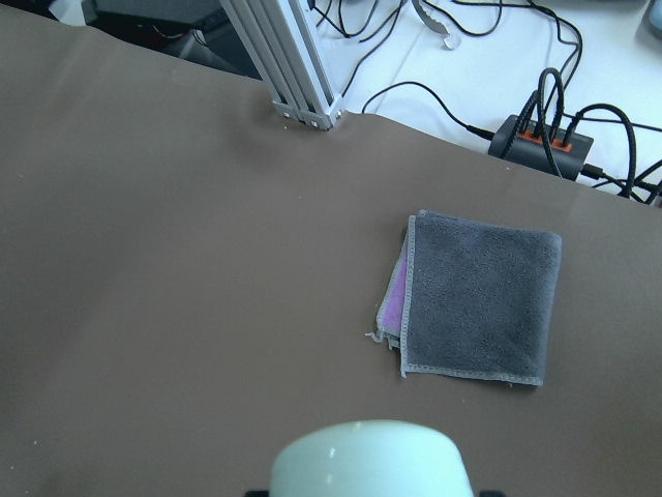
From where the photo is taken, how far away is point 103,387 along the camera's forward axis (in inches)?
17.44

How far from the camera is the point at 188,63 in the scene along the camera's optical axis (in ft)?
1.851

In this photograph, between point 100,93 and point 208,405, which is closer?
point 208,405

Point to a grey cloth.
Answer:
(482, 295)

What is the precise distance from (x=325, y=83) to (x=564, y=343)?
295mm

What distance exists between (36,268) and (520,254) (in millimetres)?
487

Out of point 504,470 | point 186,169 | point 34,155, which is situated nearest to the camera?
point 504,470

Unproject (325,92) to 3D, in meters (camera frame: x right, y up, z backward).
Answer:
(-0.006, 0.143, -0.443)

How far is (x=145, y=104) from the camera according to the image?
56.0cm

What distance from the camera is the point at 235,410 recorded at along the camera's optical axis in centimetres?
40.5

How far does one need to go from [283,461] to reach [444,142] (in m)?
0.369

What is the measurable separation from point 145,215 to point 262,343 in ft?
0.644

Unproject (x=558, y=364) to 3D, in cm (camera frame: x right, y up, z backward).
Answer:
(16.9, -8.8, -35.7)

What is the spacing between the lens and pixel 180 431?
0.410 metres

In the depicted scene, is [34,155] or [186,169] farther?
[34,155]

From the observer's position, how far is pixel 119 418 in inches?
16.86

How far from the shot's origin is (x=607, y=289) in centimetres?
36.7

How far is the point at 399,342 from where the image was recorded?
1.269ft
